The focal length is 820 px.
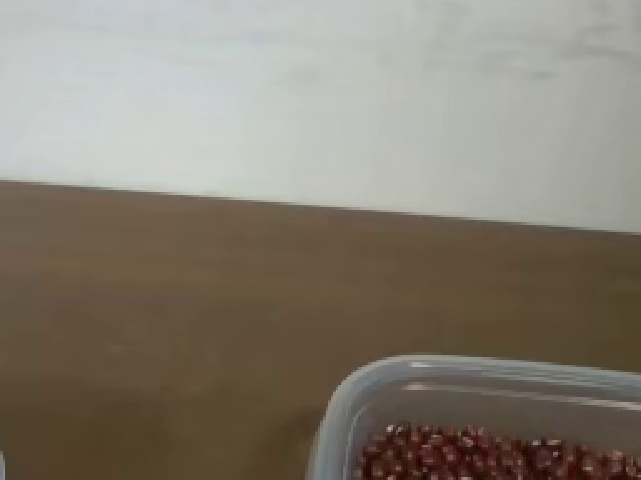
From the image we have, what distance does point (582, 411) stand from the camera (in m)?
0.306

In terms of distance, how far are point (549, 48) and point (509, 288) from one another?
0.172 meters

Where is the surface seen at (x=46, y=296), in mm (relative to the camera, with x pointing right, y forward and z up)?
(-165, 495, -34)

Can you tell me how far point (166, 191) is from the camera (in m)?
0.646

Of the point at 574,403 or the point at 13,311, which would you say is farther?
the point at 13,311

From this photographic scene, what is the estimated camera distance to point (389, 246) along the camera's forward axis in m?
0.577

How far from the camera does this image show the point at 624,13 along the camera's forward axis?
0.549m

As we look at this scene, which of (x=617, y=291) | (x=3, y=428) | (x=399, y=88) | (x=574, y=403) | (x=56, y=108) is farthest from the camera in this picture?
(x=56, y=108)

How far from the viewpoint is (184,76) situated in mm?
608

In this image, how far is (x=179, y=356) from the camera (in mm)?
443

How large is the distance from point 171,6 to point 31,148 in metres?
0.164

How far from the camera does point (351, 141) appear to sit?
2.003ft

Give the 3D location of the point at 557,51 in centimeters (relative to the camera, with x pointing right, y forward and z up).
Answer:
(16.4, 56.5, 13.0)

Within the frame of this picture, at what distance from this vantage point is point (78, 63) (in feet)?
2.013

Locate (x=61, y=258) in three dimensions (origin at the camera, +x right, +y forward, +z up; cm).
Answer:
(-16.9, 53.9, -1.3)

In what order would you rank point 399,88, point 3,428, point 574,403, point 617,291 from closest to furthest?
point 574,403 → point 3,428 → point 617,291 → point 399,88

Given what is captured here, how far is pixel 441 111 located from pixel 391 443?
1.133ft

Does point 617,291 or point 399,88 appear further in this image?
point 399,88

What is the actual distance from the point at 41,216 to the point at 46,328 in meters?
0.159

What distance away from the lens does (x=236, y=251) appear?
1.838ft

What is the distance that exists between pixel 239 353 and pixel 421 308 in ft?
0.394

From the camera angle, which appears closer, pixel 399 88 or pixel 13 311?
pixel 13 311

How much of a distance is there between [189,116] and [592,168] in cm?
30.2
